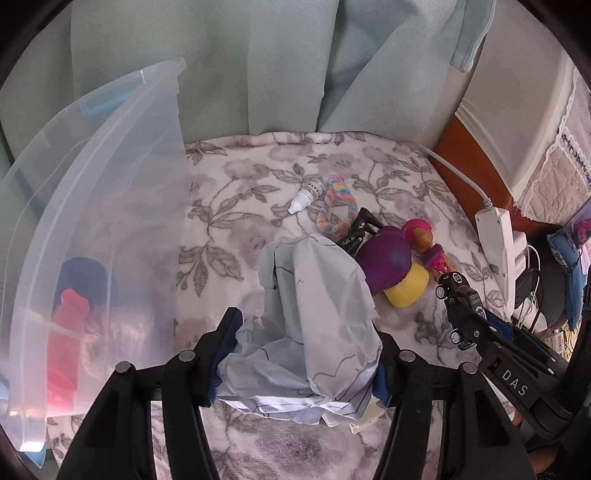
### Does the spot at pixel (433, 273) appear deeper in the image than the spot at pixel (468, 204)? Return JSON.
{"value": false}

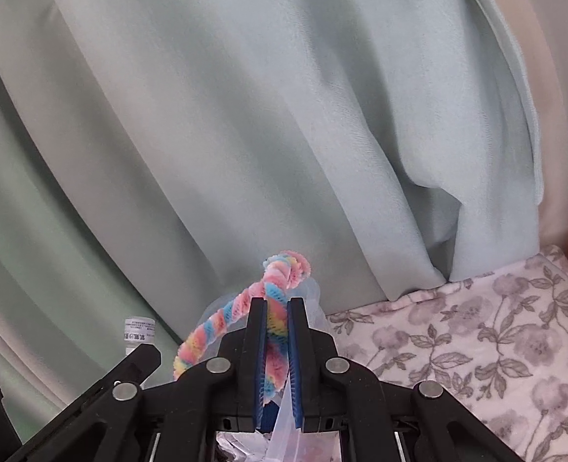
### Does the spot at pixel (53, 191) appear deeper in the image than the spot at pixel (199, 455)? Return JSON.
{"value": true}

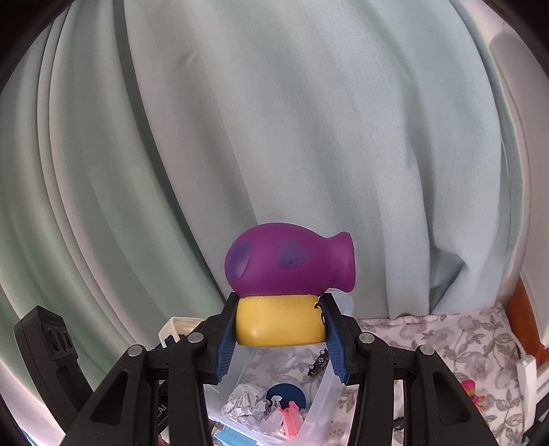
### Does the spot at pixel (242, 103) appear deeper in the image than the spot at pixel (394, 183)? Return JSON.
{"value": true}

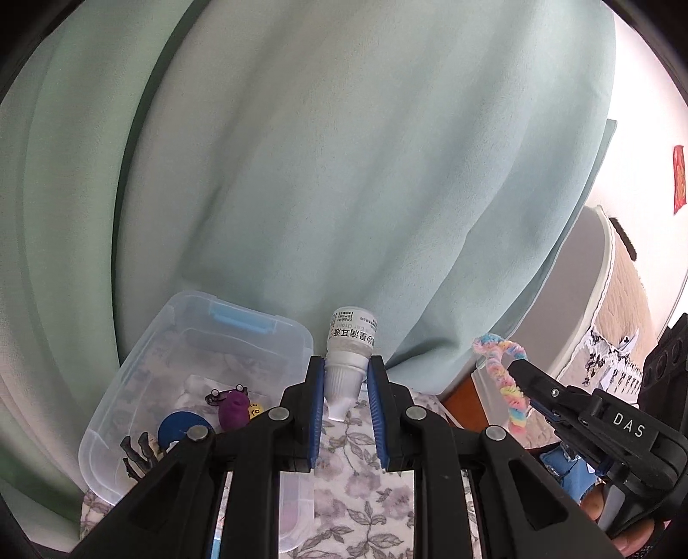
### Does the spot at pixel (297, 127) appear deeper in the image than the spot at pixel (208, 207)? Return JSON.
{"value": false}

